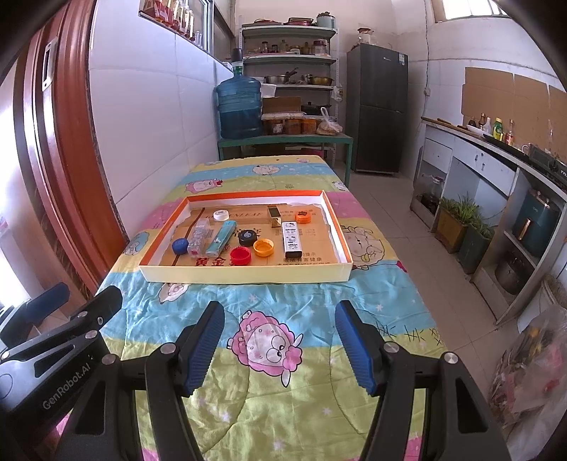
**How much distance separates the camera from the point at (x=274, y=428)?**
14.2 centimeters

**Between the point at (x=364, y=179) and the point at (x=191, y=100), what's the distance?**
180.5 centimeters

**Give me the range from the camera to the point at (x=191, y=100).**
69.0 centimeters

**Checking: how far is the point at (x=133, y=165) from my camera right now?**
39.3 centimeters

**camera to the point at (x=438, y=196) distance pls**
124.7 centimeters

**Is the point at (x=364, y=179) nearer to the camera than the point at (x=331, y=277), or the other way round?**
The point at (x=331, y=277)

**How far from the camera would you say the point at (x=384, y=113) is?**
174.6 centimeters

